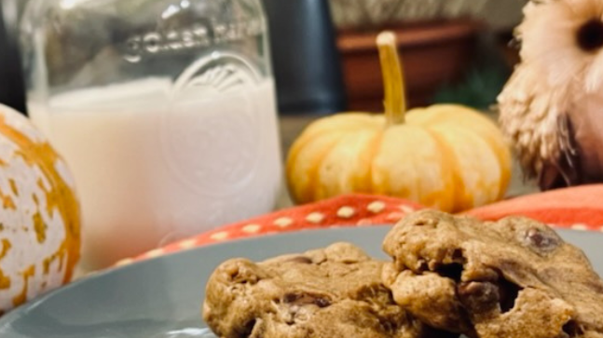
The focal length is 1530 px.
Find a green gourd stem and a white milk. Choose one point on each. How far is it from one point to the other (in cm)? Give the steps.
Green gourd stem: pixel (392, 79), depth ≈ 53.4 cm
White milk: pixel (163, 161), depth ≈ 48.1 cm
Gap across the image ≈ 8.4 cm
Depth gap = 53.4 - 48.1 = 5.3 cm
Total distance = sqrt(gap across the image^2 + depth gap^2) = sqrt(8.4^2 + 5.3^2) = 9.9 cm
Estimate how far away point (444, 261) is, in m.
0.345
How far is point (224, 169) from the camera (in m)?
0.493
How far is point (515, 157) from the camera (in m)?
0.528
